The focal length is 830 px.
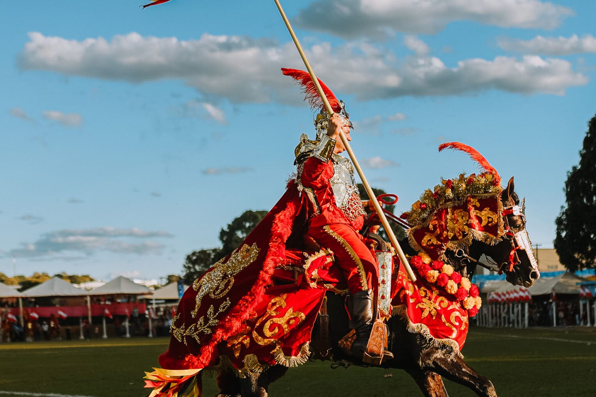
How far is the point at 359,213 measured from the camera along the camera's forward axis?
6.86 meters

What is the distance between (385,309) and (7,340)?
5234 centimetres

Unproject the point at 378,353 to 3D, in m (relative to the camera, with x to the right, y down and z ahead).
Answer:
(0.61, 1.17, 6.26)

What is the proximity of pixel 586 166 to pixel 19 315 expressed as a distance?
126 ft

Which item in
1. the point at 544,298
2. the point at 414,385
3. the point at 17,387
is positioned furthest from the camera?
the point at 544,298

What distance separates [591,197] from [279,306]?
50524mm

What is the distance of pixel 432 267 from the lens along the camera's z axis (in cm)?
666

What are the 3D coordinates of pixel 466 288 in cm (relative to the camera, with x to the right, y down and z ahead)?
(135, 73, 665)

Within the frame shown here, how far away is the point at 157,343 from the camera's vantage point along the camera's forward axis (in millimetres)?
38812

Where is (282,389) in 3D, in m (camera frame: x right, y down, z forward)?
(-0.27, 3.36, 14.71)

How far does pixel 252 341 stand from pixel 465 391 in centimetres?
727

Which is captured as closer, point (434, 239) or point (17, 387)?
point (434, 239)

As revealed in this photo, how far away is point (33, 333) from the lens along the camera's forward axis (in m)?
55.4

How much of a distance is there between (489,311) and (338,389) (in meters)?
51.0

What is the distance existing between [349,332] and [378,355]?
11.4 inches

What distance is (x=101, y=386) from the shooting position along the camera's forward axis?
1629 cm

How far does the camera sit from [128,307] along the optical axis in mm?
56744

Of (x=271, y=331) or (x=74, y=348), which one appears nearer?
(x=271, y=331)

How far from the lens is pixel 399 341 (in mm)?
6420

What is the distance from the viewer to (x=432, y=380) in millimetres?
6716

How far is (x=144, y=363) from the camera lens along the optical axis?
2313 centimetres

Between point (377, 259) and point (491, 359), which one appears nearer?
point (377, 259)

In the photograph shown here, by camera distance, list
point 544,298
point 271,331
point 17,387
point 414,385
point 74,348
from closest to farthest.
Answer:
point 271,331
point 414,385
point 17,387
point 74,348
point 544,298
